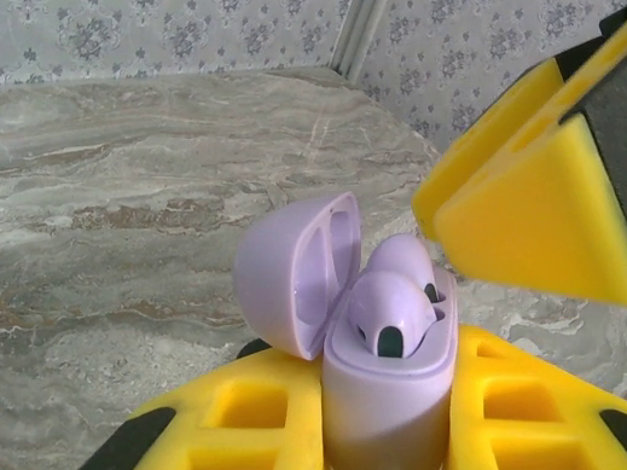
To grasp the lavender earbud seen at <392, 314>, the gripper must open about 0.013m.
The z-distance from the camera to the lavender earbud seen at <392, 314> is 0.068m.
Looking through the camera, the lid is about 0.067m away.
